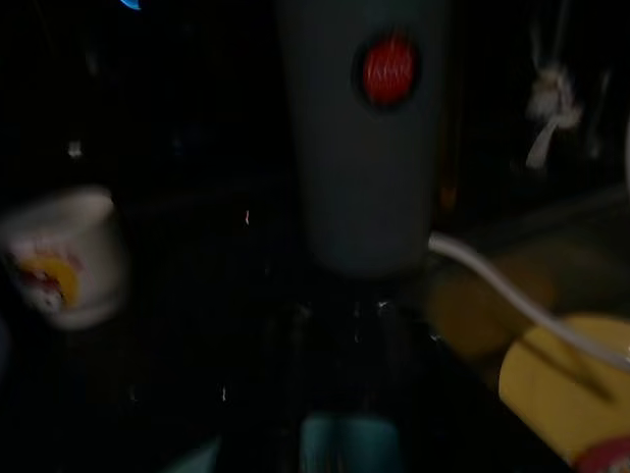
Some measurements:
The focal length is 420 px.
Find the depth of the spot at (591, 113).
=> 534 mm.
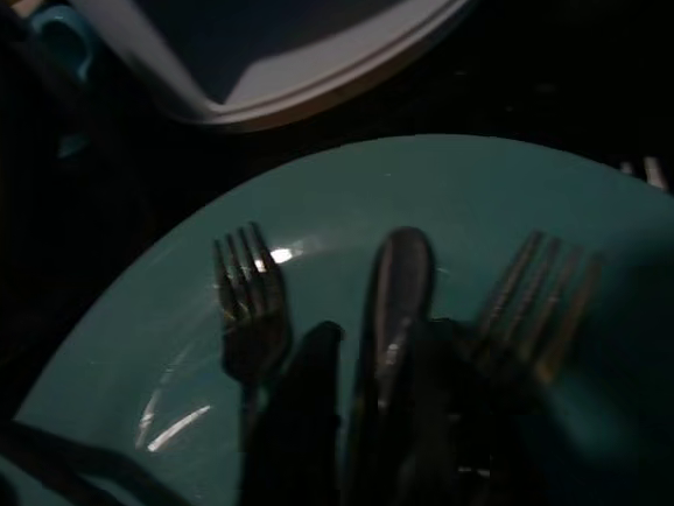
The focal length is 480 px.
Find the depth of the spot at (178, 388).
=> 150 mm.
